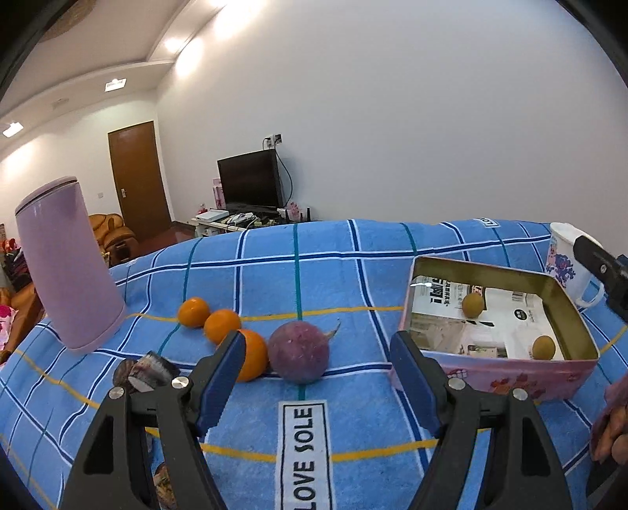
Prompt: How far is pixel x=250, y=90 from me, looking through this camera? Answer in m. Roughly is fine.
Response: ~1.56 m.

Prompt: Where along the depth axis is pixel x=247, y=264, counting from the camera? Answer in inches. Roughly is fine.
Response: ~12 in.

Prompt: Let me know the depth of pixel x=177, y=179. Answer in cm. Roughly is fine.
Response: ~315 cm.

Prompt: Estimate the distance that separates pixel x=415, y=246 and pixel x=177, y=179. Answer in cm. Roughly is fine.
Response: ~393 cm.

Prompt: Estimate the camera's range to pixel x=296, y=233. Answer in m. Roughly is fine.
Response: ~0.33 m.

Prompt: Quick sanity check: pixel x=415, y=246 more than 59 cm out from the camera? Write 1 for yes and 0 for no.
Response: 0

